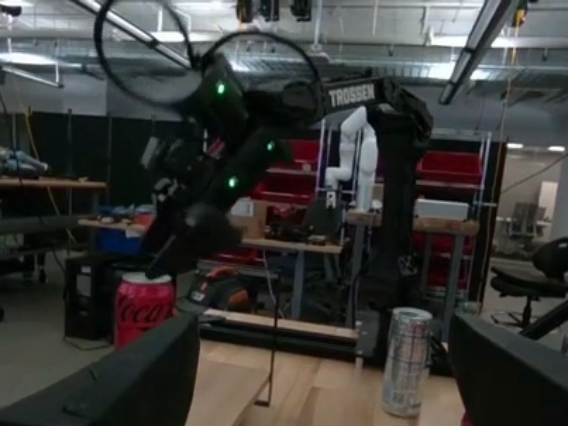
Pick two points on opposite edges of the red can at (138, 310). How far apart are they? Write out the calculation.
Physical span ≈ 6.3 cm
Edge pixels: (116, 310), (172, 310)
Apparent span = 172 - 116 = 56 px
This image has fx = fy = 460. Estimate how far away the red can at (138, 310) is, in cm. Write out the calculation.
Distance = focal length * physical span / apparent span = 460 * 6.3 / 56 = 51.8 cm
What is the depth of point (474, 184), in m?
3.65
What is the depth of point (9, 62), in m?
4.87
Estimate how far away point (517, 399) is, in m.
0.08
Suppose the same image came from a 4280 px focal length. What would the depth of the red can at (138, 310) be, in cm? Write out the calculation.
Distance = focal length * physical span / apparent span = 4280 * 6.3 / 56 = 481.5 cm
